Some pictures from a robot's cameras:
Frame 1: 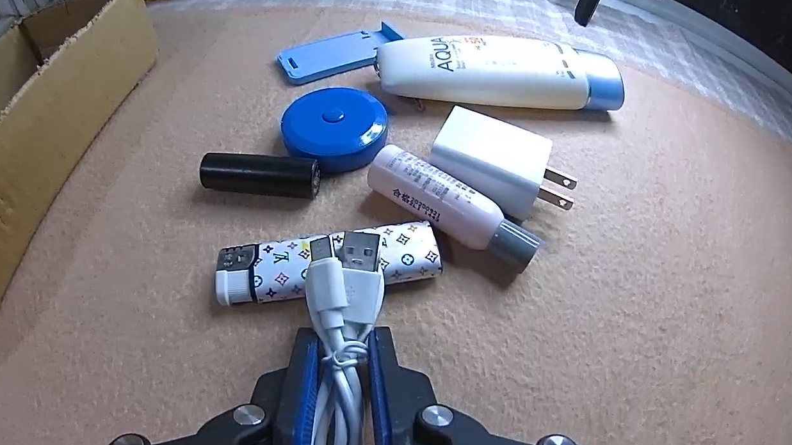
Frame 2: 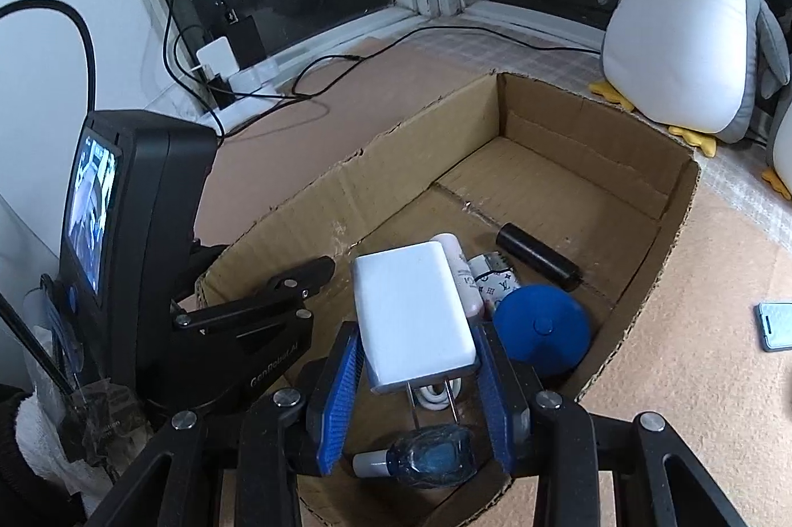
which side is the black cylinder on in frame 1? left
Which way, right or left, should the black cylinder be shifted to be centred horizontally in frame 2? left
